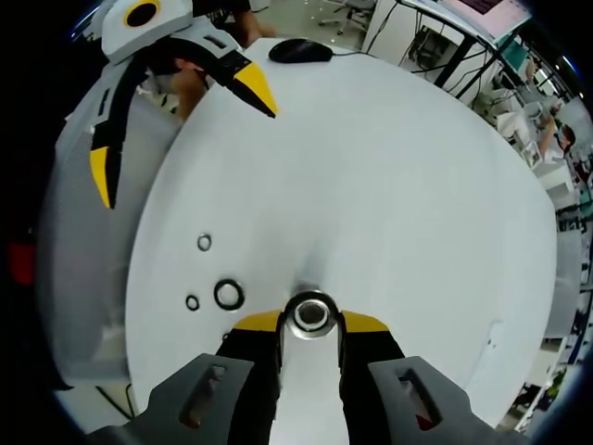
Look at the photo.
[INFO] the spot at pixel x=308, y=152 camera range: 0.214 metres
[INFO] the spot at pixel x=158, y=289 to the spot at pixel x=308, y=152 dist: 0.242 metres
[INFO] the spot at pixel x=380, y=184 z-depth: 0.212 metres
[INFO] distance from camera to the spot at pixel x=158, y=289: 0.179 metres
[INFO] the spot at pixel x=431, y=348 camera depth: 0.179 metres
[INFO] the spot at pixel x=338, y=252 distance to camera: 0.196 metres
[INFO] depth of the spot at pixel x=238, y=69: 0.105 metres
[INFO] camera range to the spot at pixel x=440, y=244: 0.203 metres
